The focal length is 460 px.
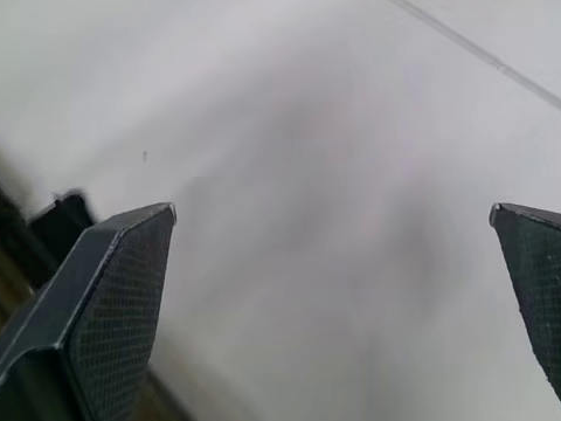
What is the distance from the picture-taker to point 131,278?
0.250 feet

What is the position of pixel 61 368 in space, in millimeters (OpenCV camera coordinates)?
(-27, 20, 57)

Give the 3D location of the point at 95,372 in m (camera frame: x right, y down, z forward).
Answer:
(-0.025, 0.022, 0.063)

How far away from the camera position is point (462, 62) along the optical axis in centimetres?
20.1

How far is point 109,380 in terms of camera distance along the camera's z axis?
67 millimetres

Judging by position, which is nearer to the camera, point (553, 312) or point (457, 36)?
point (553, 312)

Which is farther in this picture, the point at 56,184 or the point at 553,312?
the point at 56,184

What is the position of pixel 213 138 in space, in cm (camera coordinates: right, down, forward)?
(-2.6, -2.8, 17.6)

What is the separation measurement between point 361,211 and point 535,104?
0.315ft

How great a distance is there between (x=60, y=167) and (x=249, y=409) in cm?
10.9

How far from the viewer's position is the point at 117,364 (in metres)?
0.070

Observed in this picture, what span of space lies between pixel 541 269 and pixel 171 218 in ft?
0.242

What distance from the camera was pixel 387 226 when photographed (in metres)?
0.159

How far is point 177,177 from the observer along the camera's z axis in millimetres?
167

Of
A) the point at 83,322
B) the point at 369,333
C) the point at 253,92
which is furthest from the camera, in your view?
the point at 253,92

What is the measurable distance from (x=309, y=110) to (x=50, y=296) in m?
0.138

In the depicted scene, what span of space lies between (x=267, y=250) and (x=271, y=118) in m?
0.056

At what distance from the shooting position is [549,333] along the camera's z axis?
81mm

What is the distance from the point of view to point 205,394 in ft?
0.450

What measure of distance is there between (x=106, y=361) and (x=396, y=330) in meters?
0.094

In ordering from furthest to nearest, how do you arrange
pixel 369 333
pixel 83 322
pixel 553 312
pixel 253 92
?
1. pixel 253 92
2. pixel 369 333
3. pixel 553 312
4. pixel 83 322

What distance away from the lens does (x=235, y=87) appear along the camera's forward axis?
18.7 cm

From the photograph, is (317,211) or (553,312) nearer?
(553,312)
